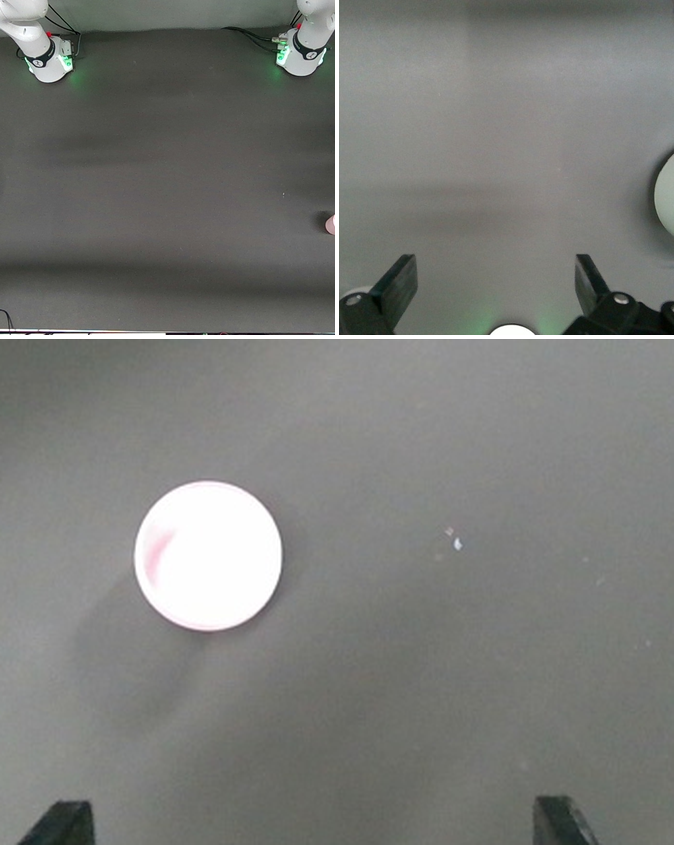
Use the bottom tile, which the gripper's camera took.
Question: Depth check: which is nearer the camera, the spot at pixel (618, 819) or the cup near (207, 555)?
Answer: The cup near (207, 555).

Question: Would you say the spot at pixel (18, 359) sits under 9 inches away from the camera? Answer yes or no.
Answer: No.

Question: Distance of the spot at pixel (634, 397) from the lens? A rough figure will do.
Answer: 24 inches.

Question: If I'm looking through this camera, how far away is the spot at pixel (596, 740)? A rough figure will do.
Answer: 22 inches.

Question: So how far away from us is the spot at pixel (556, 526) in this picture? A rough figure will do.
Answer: 22 inches.

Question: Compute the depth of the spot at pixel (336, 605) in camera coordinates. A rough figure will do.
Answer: 20 inches.

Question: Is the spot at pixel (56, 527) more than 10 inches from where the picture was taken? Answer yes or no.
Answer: Yes.

